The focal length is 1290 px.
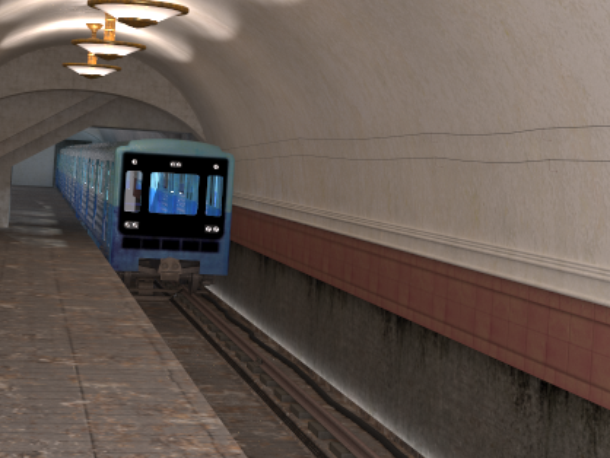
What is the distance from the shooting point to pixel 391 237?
13859 millimetres

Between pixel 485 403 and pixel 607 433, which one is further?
pixel 485 403

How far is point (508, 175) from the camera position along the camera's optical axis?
1039 cm

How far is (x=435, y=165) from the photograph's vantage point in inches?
482

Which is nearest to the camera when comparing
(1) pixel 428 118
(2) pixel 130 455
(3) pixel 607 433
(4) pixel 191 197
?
(2) pixel 130 455

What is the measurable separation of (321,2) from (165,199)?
11.0 metres

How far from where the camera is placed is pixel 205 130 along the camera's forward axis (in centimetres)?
2714

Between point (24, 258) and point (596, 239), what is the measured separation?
1393cm

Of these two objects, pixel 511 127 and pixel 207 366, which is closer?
pixel 511 127

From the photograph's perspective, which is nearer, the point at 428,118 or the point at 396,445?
the point at 428,118

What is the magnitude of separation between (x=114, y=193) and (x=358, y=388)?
917 cm

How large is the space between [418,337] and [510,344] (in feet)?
9.18

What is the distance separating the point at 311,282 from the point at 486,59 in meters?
8.53

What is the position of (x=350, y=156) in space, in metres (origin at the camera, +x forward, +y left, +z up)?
(15.41, -0.55, 0.86)

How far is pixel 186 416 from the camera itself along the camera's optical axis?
9059 mm

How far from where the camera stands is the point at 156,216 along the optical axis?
23.3 metres

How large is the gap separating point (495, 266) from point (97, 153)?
19.8 meters

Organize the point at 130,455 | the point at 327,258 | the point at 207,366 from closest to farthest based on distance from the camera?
the point at 130,455, the point at 327,258, the point at 207,366

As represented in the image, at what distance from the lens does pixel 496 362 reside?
11.0 meters

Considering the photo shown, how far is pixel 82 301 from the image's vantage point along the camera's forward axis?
15657mm

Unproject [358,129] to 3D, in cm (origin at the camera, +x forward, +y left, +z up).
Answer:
(1472, -61, 114)

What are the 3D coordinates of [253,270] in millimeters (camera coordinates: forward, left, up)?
(22768, 905, -723)

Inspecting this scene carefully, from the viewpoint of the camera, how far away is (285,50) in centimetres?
1595
